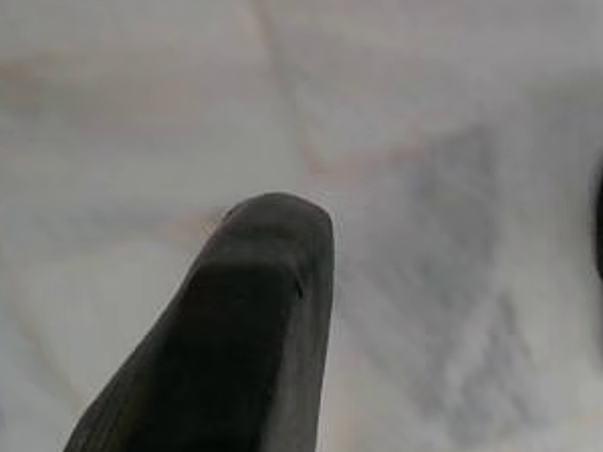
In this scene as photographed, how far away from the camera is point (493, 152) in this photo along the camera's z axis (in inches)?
23.41

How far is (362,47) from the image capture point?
0.602 m

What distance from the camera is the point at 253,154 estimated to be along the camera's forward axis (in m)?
0.637

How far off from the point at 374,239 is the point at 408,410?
0.458 ft

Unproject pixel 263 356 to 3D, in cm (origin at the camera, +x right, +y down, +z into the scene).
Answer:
(-0.3, 1.0, 6.6)

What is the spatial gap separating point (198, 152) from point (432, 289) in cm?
20.7

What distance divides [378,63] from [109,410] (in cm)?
55.7

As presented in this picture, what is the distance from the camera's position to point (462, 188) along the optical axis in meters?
0.605

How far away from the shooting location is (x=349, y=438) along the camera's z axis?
2.187 ft

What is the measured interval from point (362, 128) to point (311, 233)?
1.743ft

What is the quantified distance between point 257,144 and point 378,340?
0.177m

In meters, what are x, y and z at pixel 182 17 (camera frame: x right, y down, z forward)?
(-0.087, -0.156, 0.628)

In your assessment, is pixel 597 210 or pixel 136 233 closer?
pixel 597 210

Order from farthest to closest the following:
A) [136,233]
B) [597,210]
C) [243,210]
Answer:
1. [136,233]
2. [597,210]
3. [243,210]

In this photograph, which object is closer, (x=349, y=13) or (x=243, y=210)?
(x=243, y=210)

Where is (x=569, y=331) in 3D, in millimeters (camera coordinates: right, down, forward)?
(203, 81, 608)

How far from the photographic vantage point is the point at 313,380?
3.51 inches

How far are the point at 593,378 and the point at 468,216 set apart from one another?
0.157 meters

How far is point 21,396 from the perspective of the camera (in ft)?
2.391

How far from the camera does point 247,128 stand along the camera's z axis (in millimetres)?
634

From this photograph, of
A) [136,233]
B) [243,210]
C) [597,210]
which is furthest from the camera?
[136,233]

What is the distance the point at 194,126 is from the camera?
2.111 ft

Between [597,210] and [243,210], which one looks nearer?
[243,210]
